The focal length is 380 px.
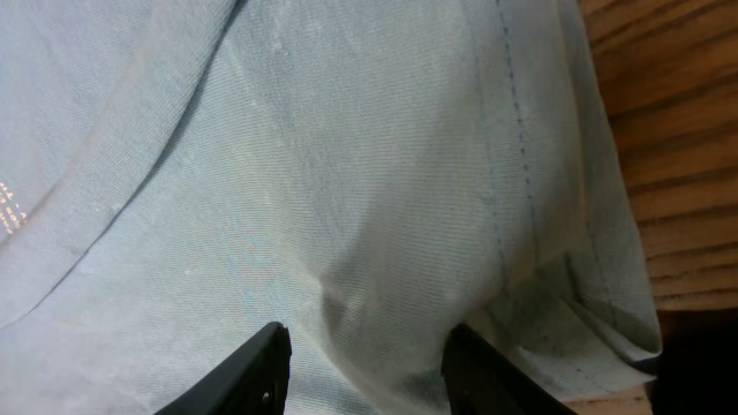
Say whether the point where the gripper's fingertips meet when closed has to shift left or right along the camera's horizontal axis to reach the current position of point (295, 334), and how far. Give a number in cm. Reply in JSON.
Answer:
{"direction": "left", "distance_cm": 2.5}

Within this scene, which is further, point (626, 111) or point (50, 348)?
point (50, 348)

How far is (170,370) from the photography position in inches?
6.91

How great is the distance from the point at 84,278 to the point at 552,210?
0.663ft

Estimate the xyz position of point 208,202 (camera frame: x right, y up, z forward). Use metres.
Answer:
(-0.056, 0.001, 0.133)

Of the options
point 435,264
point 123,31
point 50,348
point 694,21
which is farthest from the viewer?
point 50,348

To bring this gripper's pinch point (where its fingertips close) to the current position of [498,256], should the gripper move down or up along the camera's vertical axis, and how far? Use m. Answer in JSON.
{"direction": "up", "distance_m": 0.022}

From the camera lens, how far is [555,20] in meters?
0.078

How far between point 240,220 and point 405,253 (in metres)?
0.060

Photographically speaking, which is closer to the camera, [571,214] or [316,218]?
[571,214]

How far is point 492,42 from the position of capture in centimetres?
8.3

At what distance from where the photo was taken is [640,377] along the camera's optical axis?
0.310 ft

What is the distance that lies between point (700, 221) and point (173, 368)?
0.201 metres

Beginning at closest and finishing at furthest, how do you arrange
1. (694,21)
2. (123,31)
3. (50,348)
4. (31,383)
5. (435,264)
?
(694,21) → (435,264) → (123,31) → (50,348) → (31,383)

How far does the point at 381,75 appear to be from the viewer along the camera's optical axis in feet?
0.315

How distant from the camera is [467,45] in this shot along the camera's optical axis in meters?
0.085

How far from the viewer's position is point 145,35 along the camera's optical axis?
0.391ft

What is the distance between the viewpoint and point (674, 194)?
0.266 feet

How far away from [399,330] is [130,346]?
0.146 metres

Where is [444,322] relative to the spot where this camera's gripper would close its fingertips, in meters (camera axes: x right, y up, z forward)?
(0.023, 0.001, 0.012)

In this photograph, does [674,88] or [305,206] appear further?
[305,206]

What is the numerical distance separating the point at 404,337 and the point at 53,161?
0.165 metres

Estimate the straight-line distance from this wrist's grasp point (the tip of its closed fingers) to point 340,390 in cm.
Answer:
5.3

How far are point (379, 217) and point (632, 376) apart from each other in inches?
3.03

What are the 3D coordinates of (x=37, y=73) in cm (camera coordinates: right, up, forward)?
(-12.9, 5.2, 14.6)

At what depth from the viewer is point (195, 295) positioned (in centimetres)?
15.1

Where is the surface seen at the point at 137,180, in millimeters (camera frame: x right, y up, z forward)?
(-86, 10, 140)
